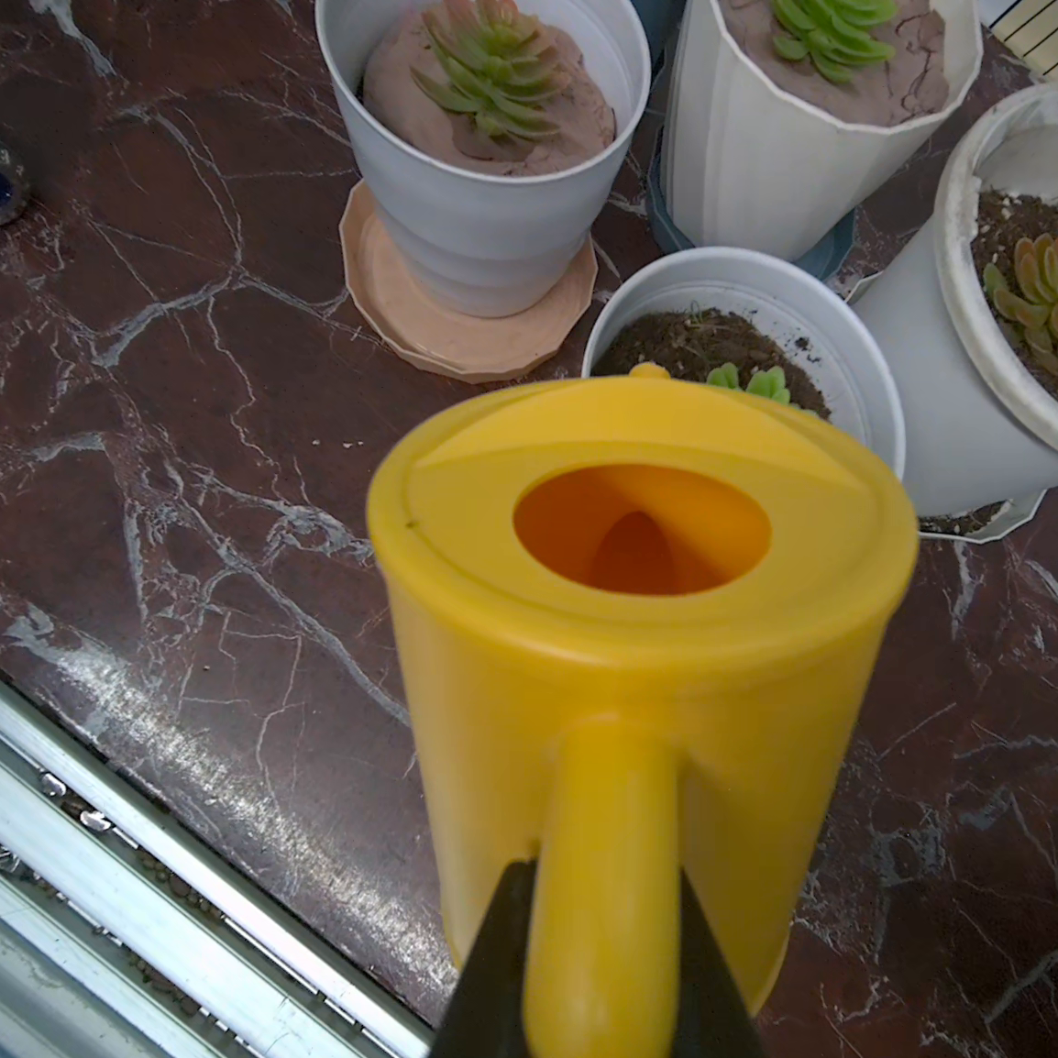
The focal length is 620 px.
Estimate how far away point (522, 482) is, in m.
0.107
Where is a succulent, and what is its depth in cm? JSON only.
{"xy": [829, 48], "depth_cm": 28.3}
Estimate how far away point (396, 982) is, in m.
0.281
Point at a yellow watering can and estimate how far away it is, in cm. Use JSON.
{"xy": [700, 506], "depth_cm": 11.5}
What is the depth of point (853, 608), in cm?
8.3
